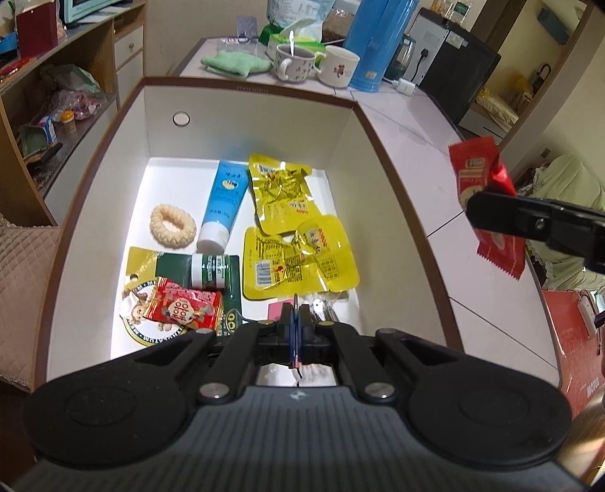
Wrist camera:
**Question:** How far does the point at [291, 292] lie from the point of view of this shot?
**Answer:** 261 mm

**Question:** How far off is the point at [246, 99] from whoever took this picture?
**Answer:** 274 mm

**Question:** What is the direct line distance between the point at [291, 292] and the point at [246, 99]?
**Answer:** 207 mm

**Question:** how far past the point at [169, 95] is the point at [459, 42], depth-wise
**Answer:** 477 mm

**Question:** Guess how far the point at [104, 180] is from the lens.
**Answer:** 178 mm

**Question:** Checking: how far is the point at [321, 169] from my camera right now?
**Answer:** 378 mm

**Question:** Estimate how far from the lens the point at [419, 117] is.
**Answer:** 629 mm

